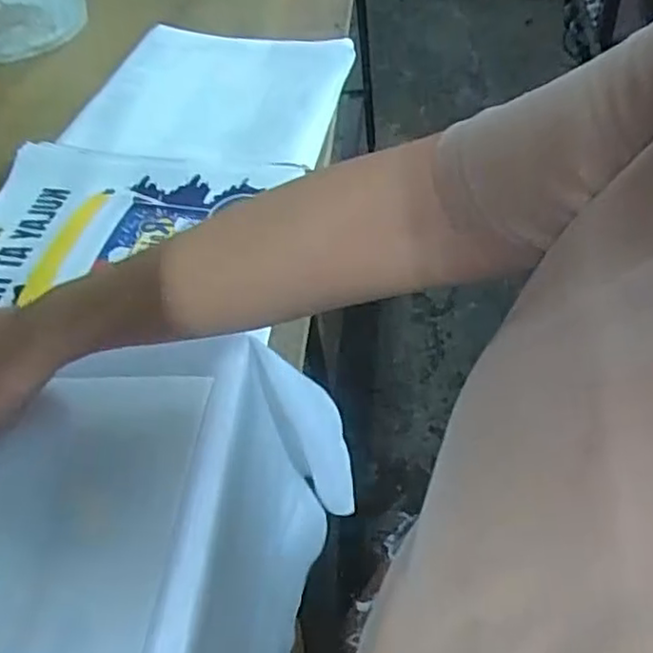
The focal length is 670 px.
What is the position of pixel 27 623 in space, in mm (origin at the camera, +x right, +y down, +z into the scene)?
(-153, 153, 369)

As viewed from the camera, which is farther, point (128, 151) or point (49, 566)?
point (128, 151)

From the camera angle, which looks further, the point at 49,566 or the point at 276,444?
the point at 276,444

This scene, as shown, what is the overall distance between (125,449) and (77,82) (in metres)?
0.872

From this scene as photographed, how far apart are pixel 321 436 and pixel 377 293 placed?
0.237m

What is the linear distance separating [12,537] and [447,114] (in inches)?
95.51

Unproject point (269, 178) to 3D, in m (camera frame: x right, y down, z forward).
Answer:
(-0.067, -0.181, 0.822)

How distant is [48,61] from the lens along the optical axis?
1077 mm

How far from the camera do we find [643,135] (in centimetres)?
23.3

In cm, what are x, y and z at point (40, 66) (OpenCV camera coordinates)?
(-43.7, -40.3, 107.0)

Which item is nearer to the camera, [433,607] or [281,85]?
[433,607]

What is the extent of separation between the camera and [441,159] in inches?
12.56

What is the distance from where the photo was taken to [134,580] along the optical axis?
38.6cm

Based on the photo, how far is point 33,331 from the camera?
39.8 centimetres

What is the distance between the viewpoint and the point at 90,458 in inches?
16.82

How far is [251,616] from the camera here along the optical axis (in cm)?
52.2

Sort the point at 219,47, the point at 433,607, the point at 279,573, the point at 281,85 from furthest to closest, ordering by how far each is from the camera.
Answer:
the point at 219,47, the point at 281,85, the point at 279,573, the point at 433,607

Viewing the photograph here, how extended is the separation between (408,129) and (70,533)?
2136 mm

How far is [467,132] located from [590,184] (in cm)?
7.5

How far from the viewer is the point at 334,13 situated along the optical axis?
4.451ft

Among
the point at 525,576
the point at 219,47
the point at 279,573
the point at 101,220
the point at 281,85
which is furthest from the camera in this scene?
the point at 219,47

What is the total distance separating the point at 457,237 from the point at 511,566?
16.7cm

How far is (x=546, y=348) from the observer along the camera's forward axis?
0.252 meters
